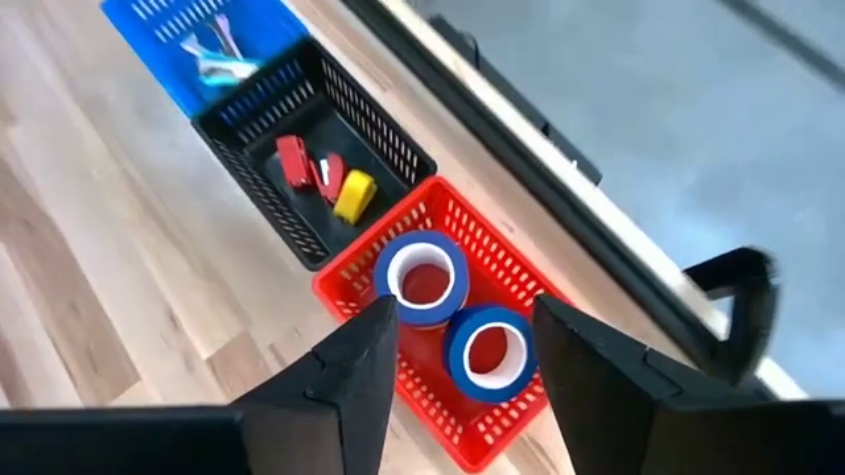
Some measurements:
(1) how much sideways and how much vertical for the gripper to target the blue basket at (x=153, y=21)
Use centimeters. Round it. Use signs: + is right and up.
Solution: (-26, 10)
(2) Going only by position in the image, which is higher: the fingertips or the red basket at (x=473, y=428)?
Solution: the fingertips
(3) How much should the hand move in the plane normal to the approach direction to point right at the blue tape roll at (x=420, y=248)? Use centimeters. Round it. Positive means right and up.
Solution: (-2, -5)
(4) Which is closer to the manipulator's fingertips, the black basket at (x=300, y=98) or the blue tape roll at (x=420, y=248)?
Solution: blue tape roll
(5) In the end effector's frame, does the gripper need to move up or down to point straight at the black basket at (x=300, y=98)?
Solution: up
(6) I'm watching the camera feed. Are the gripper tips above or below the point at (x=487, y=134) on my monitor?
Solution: below
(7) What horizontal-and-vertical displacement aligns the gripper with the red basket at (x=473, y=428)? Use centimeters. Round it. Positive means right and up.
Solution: (2, -17)
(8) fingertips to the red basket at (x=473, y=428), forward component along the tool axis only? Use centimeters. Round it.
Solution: 13
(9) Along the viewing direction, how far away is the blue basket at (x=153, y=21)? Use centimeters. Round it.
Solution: 38
